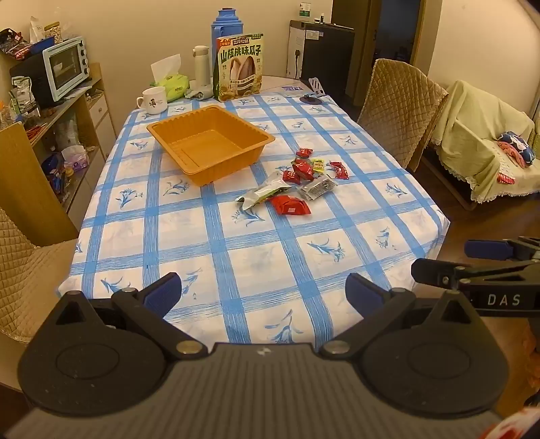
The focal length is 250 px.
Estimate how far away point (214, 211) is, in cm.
46.1
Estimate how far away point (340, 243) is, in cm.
42.0
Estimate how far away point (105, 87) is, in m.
1.246
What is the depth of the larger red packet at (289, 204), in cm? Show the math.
Actual size ~ 6.7 cm
Opposite edges: (271, 204), (307, 205)
Size in the image = sqrt((307 - 271)**2 + (205 - 204)**2) = 36 px
Depth = focal length * actual size / size in the image = 250 * 6.7 / 36 = 46.5 cm
